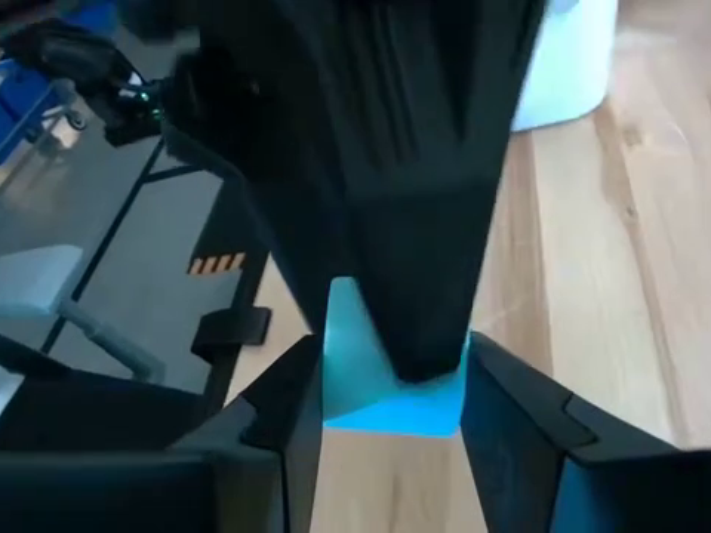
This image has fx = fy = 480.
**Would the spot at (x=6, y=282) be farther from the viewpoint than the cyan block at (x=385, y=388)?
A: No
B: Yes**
B: Yes

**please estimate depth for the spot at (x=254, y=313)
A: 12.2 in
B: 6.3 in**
A: 12.2 in

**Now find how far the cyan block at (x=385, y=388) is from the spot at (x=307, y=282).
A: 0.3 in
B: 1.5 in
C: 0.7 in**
B: 1.5 in

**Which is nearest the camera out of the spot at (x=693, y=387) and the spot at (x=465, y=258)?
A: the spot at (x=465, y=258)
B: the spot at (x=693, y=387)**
A: the spot at (x=465, y=258)

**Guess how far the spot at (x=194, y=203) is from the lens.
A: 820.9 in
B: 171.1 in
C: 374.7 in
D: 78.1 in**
D: 78.1 in

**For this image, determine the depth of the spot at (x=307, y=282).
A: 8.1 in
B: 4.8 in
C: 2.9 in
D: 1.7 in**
B: 4.8 in

